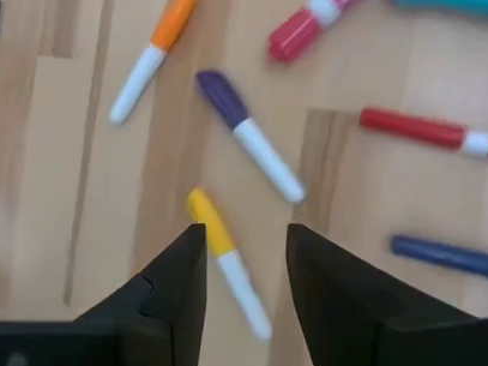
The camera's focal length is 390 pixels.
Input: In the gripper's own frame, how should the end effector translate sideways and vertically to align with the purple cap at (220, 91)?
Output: Left 0.005 m / up 0.022 m
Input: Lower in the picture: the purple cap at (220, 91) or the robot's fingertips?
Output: The robot's fingertips
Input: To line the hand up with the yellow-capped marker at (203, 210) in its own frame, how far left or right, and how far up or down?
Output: Left 0.014 m / down 0.039 m
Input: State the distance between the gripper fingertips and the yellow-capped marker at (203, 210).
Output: About 0.102 m
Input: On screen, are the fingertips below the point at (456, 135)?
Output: Yes
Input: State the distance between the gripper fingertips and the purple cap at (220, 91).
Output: About 0.115 m
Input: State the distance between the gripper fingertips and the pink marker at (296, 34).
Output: About 0.120 m
